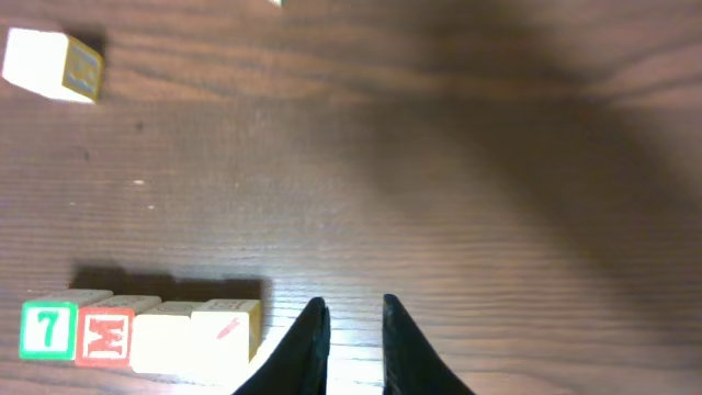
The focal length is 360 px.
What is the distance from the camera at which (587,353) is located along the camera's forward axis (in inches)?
8.56

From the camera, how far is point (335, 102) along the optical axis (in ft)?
0.74

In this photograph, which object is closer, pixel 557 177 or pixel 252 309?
pixel 252 309

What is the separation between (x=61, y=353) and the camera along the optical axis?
0.610 feet

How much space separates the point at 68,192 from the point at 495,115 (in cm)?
27.3

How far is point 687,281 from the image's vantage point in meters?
0.22

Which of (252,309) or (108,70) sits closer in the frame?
(252,309)

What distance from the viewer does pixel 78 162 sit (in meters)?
0.22

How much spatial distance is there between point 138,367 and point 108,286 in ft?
0.20

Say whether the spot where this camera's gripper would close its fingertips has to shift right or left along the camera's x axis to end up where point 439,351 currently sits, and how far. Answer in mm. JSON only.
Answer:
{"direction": "right", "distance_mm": 56}

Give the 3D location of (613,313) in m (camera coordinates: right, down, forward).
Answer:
(0.165, 0.073, 0.219)

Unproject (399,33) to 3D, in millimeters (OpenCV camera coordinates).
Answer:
(33, -104, 227)

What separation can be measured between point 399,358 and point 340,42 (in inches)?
8.17

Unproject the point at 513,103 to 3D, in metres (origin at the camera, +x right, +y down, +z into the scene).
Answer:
(0.106, -0.059, 0.225)

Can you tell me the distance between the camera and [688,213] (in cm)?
22.2

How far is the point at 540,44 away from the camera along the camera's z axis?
22.7 cm

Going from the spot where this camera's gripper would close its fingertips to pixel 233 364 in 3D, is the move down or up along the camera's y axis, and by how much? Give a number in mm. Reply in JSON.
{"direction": "down", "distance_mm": 55}

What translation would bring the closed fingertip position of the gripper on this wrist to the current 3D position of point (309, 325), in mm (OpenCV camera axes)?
(-8, -7, -19)

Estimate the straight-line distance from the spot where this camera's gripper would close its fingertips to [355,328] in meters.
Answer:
0.13

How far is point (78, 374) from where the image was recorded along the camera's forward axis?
8.47 inches

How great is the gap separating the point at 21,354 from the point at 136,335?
0.200ft

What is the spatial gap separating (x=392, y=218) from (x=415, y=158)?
40 millimetres

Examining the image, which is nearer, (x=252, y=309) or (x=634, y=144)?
(x=252, y=309)

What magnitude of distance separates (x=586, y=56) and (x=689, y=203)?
0.11 m

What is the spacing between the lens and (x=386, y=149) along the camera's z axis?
0.22m
